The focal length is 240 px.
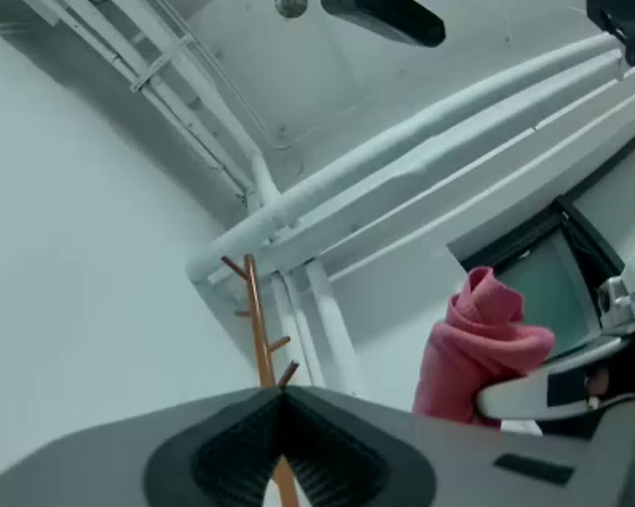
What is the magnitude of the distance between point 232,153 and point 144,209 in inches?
33.05

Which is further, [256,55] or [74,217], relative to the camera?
[256,55]

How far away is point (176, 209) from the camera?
46.73 inches

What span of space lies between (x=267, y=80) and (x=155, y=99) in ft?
2.990

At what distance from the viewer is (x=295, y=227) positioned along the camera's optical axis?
125.6 centimetres

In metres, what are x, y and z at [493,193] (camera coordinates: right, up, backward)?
(0.953, 0.327, -1.176)

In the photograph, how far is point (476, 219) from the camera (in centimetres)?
115.2

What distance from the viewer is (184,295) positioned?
36.28 inches

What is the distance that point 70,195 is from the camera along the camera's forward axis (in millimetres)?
572

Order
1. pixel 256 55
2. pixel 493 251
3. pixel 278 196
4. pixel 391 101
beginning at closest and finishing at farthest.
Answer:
pixel 278 196, pixel 493 251, pixel 256 55, pixel 391 101

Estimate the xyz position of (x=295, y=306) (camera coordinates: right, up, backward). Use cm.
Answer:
(-9.4, -24.1, -106.1)

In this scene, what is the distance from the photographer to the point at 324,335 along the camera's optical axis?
1131 millimetres

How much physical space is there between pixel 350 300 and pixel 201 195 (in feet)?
4.060

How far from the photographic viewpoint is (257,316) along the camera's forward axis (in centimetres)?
55.0

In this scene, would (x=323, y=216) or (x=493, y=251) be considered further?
(x=493, y=251)

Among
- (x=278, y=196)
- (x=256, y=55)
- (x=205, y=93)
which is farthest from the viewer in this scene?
(x=256, y=55)

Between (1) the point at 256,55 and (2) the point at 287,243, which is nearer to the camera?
(2) the point at 287,243

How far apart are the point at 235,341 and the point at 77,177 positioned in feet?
3.309

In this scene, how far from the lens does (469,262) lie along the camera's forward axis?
1310 mm

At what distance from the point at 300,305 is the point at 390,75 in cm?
205.7

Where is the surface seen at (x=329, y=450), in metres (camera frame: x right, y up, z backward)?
(0.006, -0.069, -0.070)

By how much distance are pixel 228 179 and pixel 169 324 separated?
1.013m

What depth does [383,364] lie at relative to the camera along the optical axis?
38.92 inches
